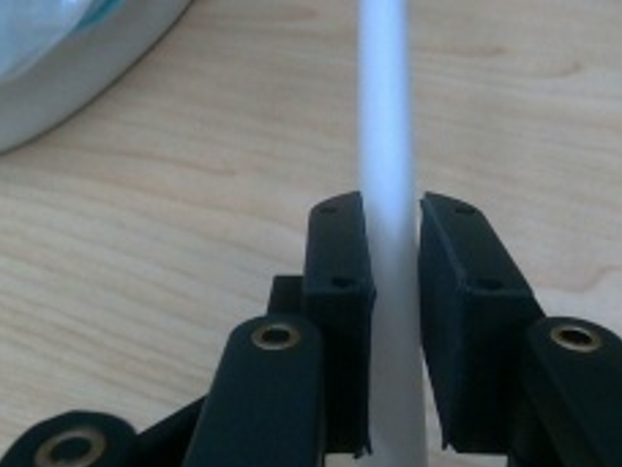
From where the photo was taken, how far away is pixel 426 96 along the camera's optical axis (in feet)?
0.781

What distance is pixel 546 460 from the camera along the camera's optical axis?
69 mm

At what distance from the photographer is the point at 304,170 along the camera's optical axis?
219 millimetres

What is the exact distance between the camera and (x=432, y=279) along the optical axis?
0.091m

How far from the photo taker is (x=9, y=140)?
8.65 inches

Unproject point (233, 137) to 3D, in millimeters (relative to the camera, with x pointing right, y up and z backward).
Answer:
(-30, 37, -228)

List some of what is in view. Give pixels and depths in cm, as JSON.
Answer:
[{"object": "stick", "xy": [388, 165], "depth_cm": 11.2}]

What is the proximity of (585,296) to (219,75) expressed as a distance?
163 mm

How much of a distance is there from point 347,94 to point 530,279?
10.3cm

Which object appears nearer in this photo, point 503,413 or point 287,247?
point 503,413

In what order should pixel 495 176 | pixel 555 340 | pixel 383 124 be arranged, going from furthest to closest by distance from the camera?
pixel 495 176
pixel 383 124
pixel 555 340

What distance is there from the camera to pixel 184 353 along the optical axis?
7.19 inches

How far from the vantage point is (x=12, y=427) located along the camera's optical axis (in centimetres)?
17.2

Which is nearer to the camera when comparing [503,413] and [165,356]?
[503,413]

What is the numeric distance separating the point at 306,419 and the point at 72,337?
147mm

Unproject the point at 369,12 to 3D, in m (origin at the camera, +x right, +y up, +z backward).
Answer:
(0.013, 0.050, -0.133)

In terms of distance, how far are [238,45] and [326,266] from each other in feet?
0.643

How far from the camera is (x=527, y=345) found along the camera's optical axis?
71 mm
